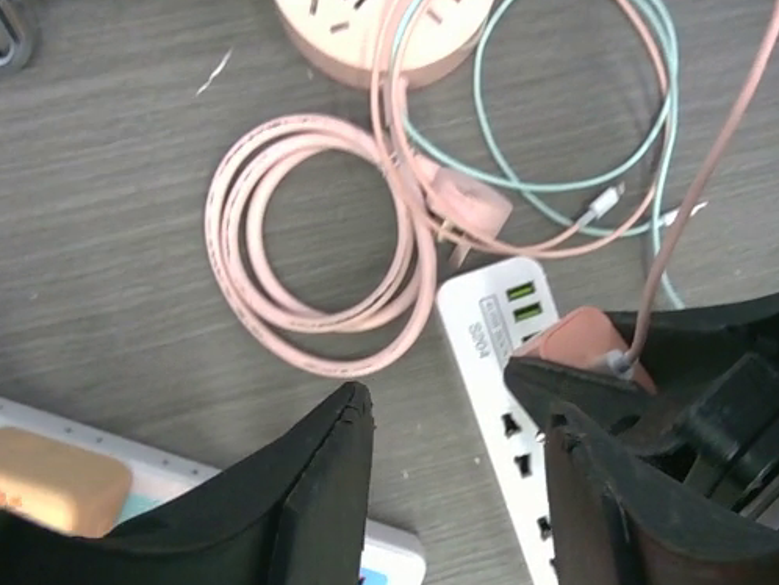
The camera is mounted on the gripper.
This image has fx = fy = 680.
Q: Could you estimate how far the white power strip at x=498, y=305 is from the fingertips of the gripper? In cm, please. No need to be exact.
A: 15
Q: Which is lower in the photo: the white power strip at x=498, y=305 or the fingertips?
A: the fingertips
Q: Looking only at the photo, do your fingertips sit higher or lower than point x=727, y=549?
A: higher
